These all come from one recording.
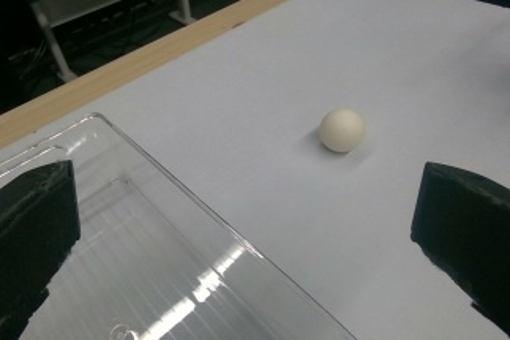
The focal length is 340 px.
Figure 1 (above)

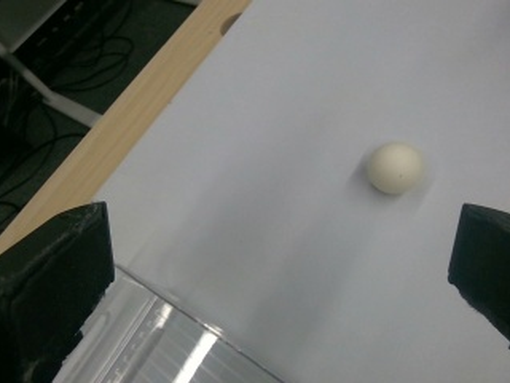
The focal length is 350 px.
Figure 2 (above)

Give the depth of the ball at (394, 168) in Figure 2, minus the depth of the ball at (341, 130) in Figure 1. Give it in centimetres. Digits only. -5.0
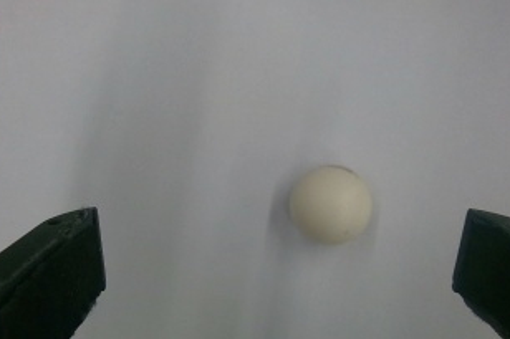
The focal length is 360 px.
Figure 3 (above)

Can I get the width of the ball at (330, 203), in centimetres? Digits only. 3.8
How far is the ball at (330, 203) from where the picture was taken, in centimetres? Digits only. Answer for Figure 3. 16.0
